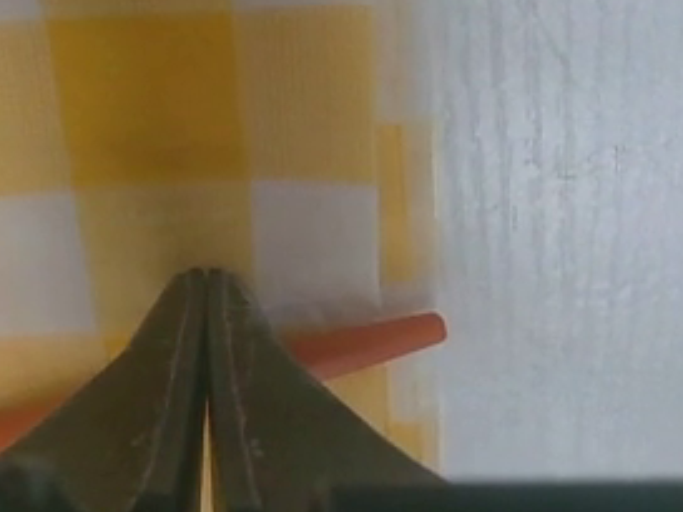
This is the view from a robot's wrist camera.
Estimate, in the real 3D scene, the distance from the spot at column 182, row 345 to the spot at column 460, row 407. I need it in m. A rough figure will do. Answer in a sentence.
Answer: Between the spot at column 182, row 345 and the spot at column 460, row 407, the distance is 0.06 m.
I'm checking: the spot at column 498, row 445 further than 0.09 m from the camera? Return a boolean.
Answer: True
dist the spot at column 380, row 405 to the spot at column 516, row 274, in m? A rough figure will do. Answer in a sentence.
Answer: The distance separating the spot at column 380, row 405 and the spot at column 516, row 274 is roughly 0.03 m.
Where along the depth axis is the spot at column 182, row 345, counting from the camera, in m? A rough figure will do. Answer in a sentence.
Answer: The distance between the lens and the spot at column 182, row 345 is 0.11 m.
